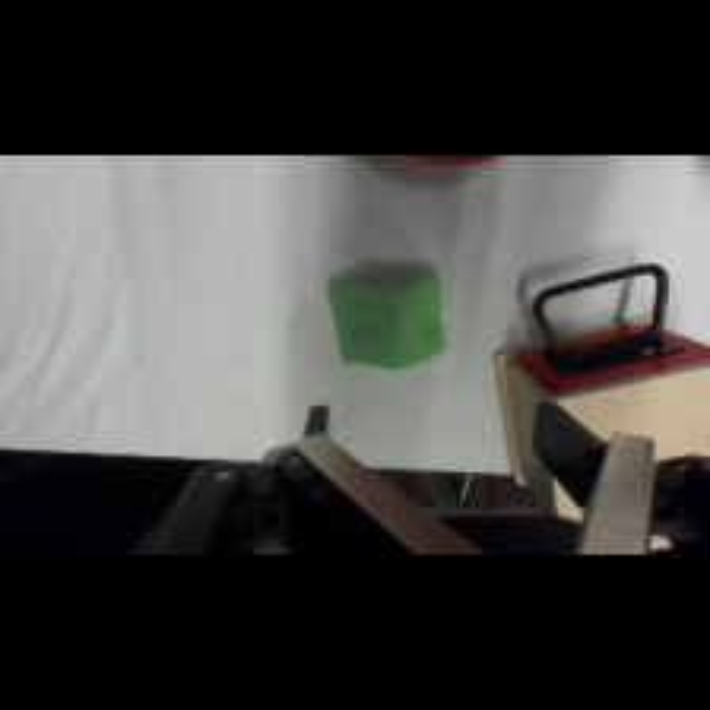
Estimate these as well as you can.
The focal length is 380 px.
the block seen at (385,315) breadth (millimeters)	93
